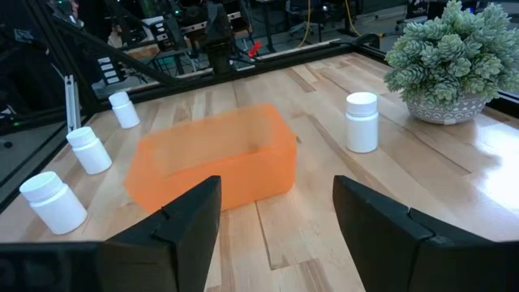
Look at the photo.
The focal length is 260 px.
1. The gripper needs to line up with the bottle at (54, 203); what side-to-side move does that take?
Left by 25 cm.
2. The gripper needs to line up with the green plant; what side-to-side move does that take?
Right by 21 cm.
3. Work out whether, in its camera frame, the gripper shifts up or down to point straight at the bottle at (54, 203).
Down.
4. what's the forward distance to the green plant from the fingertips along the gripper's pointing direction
About 21 cm.
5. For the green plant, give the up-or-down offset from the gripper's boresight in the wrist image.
Up by 5 cm.
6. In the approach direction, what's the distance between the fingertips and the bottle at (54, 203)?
About 16 cm.
